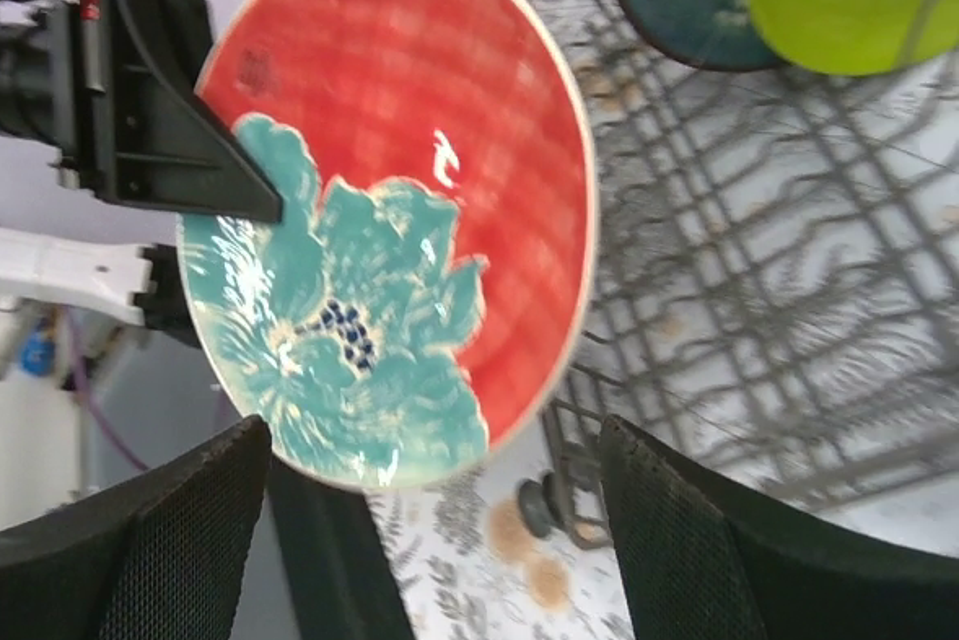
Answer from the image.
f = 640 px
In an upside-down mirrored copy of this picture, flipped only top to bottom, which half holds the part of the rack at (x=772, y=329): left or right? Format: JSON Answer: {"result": "right"}
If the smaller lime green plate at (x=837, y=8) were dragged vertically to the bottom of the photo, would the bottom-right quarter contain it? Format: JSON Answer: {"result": "yes"}
